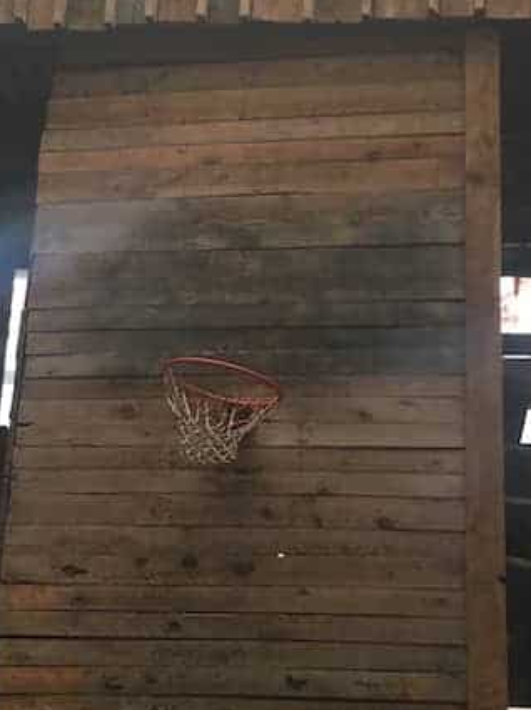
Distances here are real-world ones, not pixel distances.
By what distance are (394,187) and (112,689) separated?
10.5 feet

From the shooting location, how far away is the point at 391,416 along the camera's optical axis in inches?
256

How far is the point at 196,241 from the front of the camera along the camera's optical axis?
7.02 meters

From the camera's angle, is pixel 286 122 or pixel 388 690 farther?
pixel 286 122

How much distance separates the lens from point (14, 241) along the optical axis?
1250 centimetres

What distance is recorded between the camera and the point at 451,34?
7.11 metres

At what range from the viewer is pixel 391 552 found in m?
6.28

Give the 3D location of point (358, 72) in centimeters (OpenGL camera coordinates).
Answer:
(56, 171, -719)

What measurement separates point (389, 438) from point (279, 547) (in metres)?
0.84

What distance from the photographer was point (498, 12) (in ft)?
22.5

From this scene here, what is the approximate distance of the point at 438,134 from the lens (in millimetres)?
6999

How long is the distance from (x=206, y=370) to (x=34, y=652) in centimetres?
180

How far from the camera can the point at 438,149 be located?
6.97 m

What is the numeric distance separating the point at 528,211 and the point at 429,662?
18.1 feet

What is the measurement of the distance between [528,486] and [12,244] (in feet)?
20.9

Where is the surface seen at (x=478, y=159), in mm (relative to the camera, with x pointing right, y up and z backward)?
(1226, 1126, -6836)

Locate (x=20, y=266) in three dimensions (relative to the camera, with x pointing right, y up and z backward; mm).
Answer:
(-3043, 1102, -14737)

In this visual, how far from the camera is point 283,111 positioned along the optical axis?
7.18 meters

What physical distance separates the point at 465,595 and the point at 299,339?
5.48 ft
